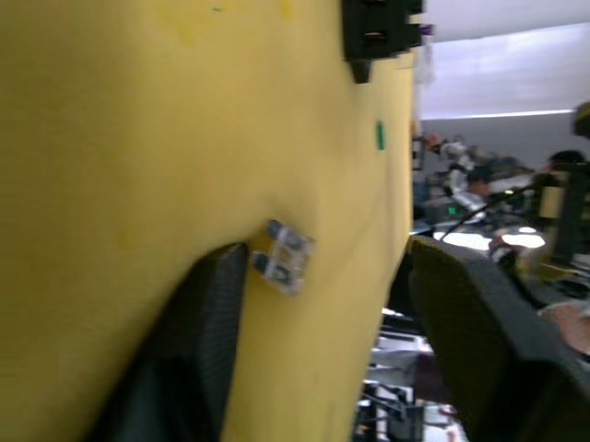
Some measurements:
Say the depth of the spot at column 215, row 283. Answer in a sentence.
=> It's roughly 2.8 inches from the lens.
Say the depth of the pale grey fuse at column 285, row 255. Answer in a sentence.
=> It's roughly 3.8 inches from the lens.
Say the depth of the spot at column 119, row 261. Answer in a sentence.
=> It's roughly 2.5 inches from the lens.
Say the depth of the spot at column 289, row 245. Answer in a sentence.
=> It's roughly 3.9 inches from the lens.
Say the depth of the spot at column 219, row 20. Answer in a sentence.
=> It's roughly 3.3 inches from the lens.
